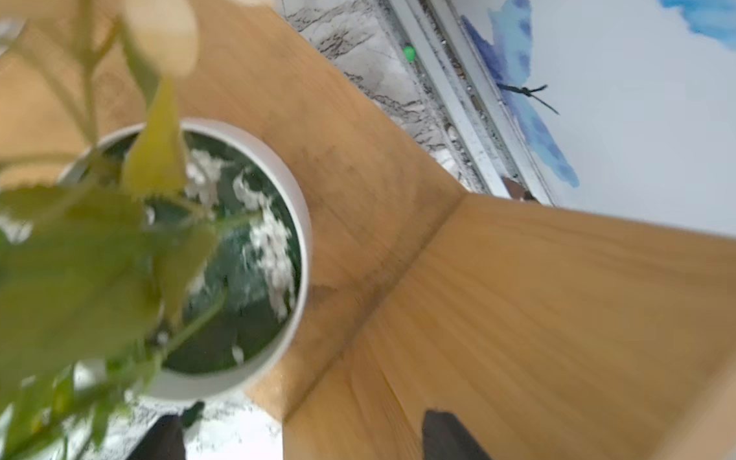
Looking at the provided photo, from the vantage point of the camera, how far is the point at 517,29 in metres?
0.29

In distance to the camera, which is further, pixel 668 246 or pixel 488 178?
pixel 488 178

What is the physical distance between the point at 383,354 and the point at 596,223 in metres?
0.10

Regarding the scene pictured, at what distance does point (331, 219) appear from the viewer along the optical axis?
21.8 cm

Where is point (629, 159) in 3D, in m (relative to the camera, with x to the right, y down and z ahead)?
(0.148, -0.040, 0.283)

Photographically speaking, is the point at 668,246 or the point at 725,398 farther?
the point at 668,246

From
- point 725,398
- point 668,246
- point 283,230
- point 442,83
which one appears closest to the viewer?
point 725,398

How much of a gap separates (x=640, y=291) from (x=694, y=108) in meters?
0.14

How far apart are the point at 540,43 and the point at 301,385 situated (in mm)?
237

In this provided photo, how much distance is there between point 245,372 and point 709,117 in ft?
0.75

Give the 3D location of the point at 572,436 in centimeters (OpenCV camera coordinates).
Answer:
(4.6, 4.4, 11.5)

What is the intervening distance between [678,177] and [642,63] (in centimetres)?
6.3

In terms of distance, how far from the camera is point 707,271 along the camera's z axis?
0.394 ft

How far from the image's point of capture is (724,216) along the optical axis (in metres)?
0.25

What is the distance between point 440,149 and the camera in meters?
0.31

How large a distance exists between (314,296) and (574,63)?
19.6cm

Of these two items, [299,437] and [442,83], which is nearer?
[299,437]

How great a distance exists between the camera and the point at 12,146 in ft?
0.58

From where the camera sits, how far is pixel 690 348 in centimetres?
11.1

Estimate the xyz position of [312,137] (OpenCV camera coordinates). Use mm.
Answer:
(-29, -43, 210)

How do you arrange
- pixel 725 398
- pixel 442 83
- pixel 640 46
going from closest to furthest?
pixel 725 398, pixel 640 46, pixel 442 83

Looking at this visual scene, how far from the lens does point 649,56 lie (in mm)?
227

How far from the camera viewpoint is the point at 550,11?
26.2 centimetres
